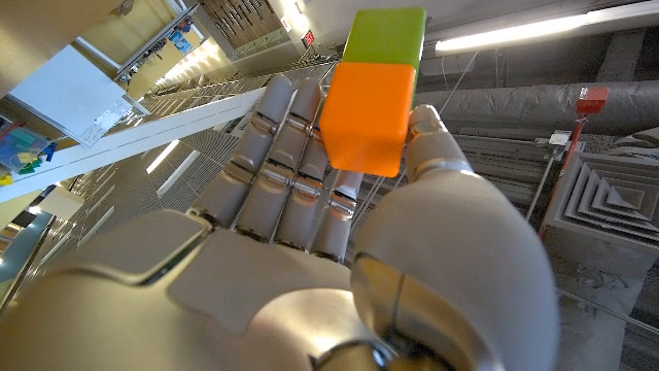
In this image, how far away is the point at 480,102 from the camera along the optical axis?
7.703 ft

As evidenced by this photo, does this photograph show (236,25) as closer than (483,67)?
No

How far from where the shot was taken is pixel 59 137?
344.9cm

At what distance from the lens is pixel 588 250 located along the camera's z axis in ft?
3.94

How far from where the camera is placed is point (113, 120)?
3635 mm

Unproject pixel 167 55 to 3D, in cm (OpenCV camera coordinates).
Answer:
(-290.3, -229.2, 418.0)

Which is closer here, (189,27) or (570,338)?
(570,338)

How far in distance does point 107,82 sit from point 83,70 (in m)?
0.25

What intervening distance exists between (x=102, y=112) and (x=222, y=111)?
1823mm

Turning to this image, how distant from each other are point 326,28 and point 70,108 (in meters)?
4.46

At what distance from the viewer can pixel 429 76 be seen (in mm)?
4530

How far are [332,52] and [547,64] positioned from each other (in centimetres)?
374.2

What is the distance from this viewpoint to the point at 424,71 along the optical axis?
175.82 inches

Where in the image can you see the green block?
[386, 36]

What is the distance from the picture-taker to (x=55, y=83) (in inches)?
120.67

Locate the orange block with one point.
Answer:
(370, 115)

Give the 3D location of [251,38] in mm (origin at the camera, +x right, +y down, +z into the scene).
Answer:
(-2211, -4184, 6804)

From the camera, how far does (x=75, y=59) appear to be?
10.162 feet

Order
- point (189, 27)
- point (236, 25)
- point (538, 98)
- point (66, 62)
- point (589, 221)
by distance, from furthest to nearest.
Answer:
point (236, 25) → point (189, 27) → point (66, 62) → point (538, 98) → point (589, 221)
